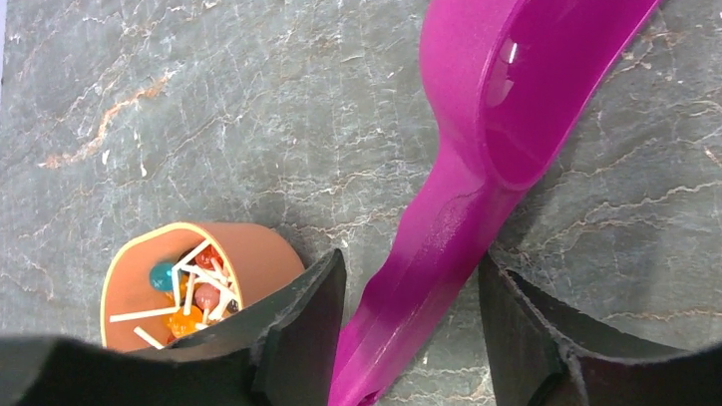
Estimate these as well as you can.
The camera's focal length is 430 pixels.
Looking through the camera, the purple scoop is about 10 centimetres away.
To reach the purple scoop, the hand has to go right.
